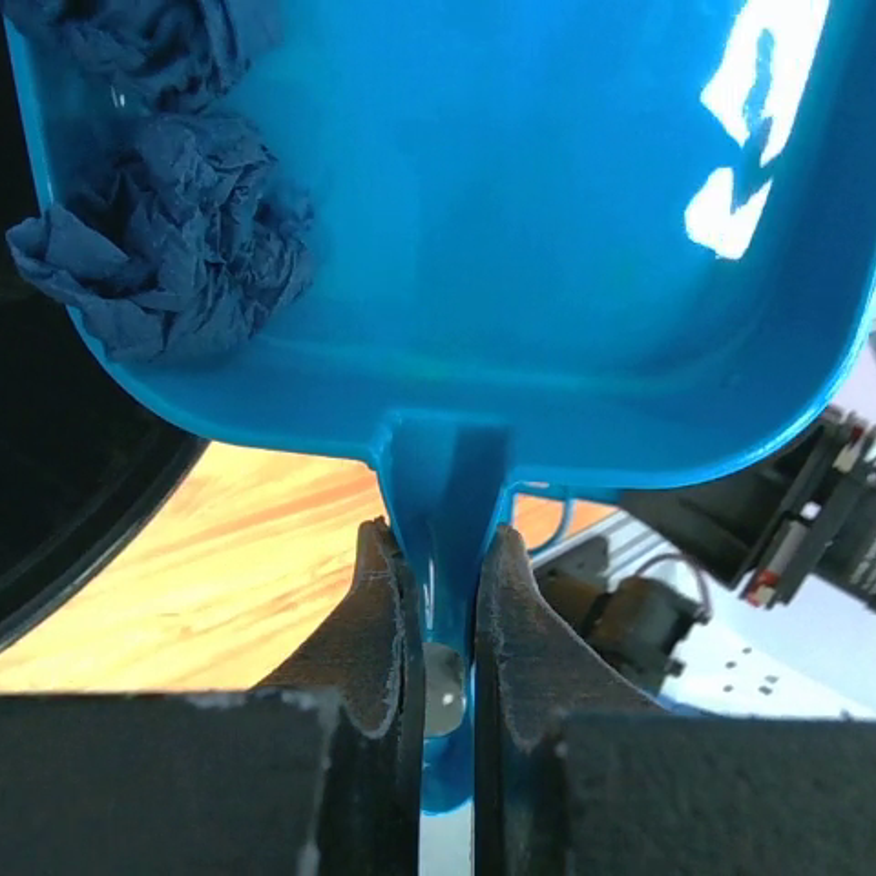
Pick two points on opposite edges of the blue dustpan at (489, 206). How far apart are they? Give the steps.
Real size ≈ 9.5 cm
Endpoints: (251, 75), (829, 393)
Size in the image = √((829 - 251)² + (393 - 75)²) = 660 px
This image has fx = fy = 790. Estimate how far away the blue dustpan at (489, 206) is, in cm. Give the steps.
Distance = focal length · real size / size in the image = 790 · 9.5 / 660 = 11.4 cm
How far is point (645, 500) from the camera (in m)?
0.439
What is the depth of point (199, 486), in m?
0.463
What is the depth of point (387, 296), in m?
0.130
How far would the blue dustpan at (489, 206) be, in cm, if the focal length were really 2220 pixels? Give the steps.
Distance = focal length · real size / size in the image = 2220 · 9.5 / 660 = 32.0 cm
